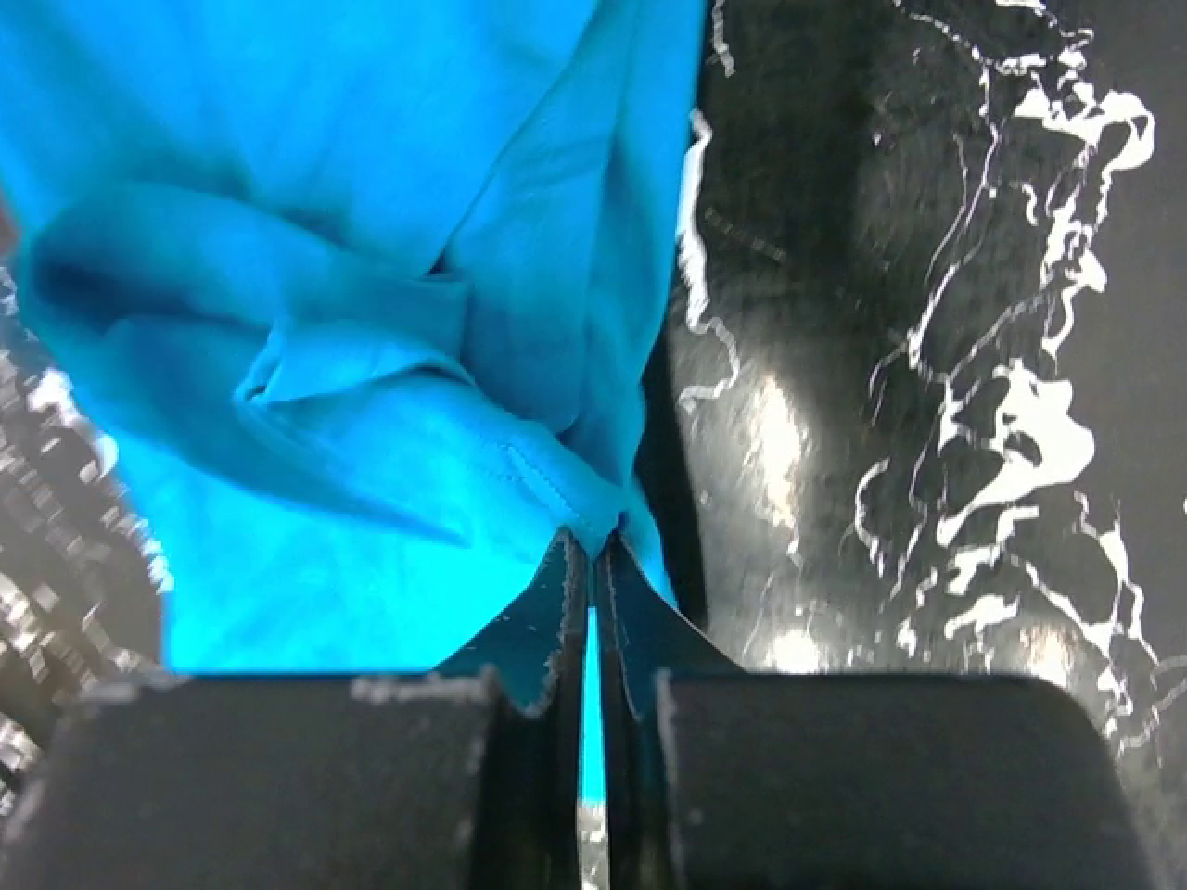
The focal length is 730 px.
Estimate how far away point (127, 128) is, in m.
0.191
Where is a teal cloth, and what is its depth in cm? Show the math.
Pixel: (344, 264)
Edge pixels: (39, 336), (655, 336)
Size in pixels = 655 − 39 = 616 px
True size ≈ 16.2 cm
Distance from the camera = focal length × true size ÷ size in pixels = 730 × 16.2 ÷ 616 = 19.2 cm
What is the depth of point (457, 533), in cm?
19.2
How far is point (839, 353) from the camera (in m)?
0.196
